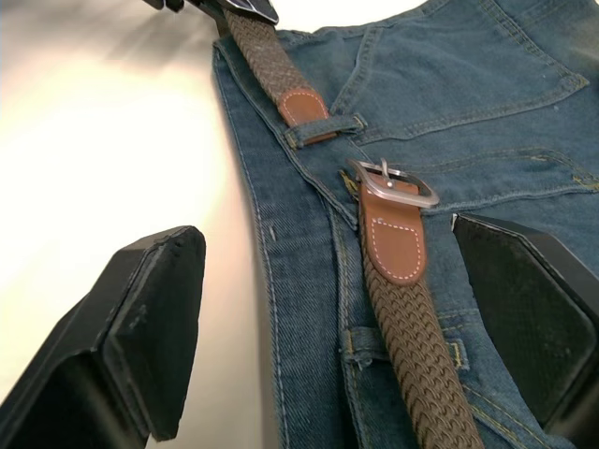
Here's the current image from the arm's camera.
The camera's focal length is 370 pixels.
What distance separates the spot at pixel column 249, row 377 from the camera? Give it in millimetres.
approx. 148 mm

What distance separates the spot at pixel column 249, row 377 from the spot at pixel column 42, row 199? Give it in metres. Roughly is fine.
approx. 0.15 m

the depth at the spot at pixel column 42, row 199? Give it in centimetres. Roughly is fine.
approx. 20 cm

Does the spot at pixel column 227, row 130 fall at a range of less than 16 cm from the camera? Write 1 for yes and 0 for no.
0

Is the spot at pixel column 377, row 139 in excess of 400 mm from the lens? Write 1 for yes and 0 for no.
0

